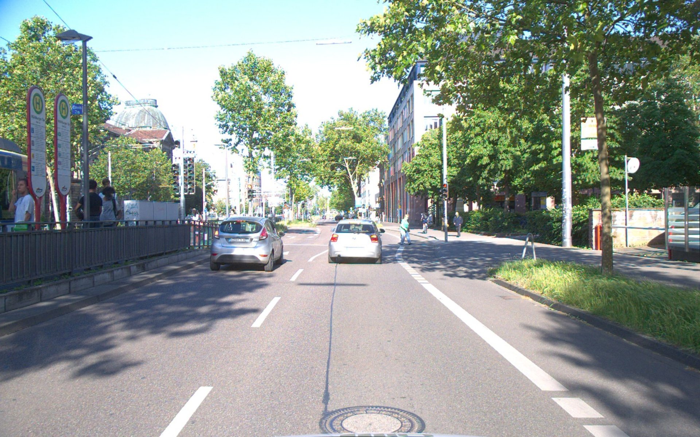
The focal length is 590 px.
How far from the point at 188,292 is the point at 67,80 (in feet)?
86.1

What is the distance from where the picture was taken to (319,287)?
12736mm

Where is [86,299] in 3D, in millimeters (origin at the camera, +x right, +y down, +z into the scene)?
(-4440, 1333, 9714)

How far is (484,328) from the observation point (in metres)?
8.21

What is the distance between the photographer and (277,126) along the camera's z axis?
1502 inches

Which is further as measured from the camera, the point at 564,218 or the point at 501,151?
the point at 501,151

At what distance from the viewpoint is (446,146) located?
5590 cm

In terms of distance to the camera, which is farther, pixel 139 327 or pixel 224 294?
pixel 224 294

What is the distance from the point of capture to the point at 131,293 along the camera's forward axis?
11.3 meters

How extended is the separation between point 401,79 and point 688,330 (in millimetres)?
7157

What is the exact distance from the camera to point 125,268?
12.8 m

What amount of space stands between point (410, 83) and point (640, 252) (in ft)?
44.5

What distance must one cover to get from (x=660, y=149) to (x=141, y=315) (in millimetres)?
39482

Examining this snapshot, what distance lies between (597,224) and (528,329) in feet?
56.1

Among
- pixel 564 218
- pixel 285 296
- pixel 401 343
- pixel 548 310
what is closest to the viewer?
pixel 401 343

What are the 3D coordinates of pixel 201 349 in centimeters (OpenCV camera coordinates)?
(-178, 148, 680)

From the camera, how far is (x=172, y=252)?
685 inches

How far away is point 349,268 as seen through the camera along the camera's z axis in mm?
17467

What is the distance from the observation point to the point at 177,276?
14.4 meters

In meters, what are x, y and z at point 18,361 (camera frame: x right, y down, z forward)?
(-3.51, 1.45, 6.13)

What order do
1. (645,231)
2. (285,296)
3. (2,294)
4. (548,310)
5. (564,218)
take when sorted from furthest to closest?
1. (564,218)
2. (645,231)
3. (285,296)
4. (548,310)
5. (2,294)

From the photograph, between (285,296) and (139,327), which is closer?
(139,327)

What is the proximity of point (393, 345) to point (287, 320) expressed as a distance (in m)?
2.24
